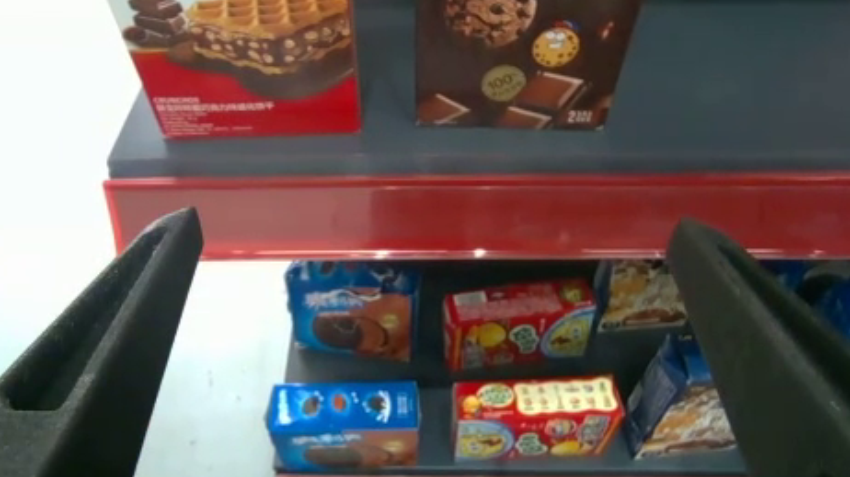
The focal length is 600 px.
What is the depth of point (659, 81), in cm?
31.4
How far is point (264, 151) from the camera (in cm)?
29.7
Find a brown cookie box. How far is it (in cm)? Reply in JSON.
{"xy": [482, 13], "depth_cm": 24.9}
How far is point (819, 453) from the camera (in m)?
0.081
